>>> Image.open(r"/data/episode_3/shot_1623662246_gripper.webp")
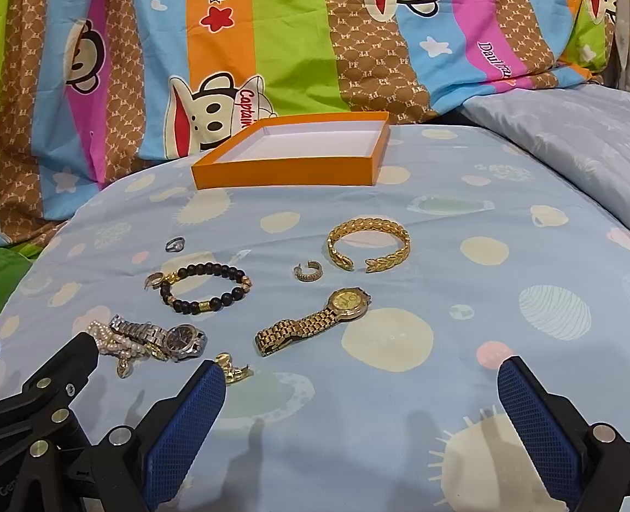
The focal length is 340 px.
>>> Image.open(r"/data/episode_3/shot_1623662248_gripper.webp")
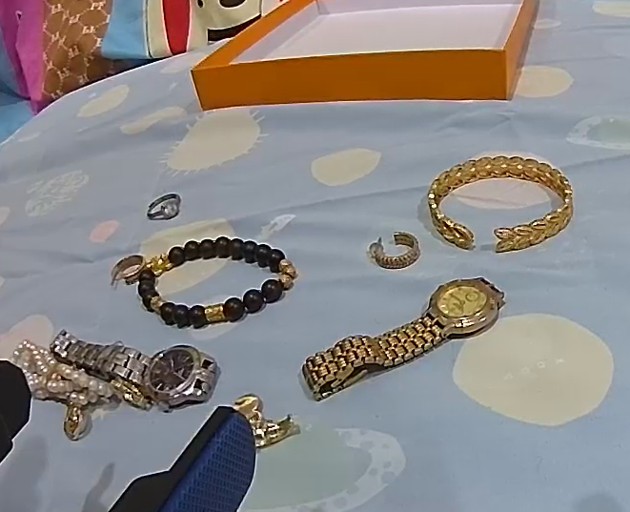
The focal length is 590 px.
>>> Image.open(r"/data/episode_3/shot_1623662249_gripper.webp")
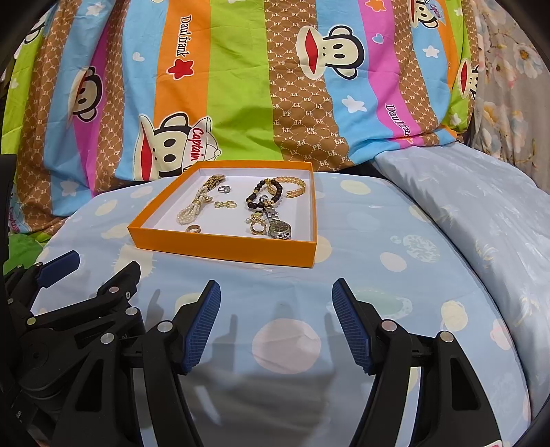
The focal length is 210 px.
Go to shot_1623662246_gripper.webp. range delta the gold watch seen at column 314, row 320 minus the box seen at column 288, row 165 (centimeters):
-13.7
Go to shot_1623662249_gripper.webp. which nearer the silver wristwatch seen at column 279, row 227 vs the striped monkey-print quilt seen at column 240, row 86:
silver wristwatch
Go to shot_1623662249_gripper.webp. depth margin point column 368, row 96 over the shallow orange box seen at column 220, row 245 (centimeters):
24.4
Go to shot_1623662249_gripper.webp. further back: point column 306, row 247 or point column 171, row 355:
point column 306, row 247
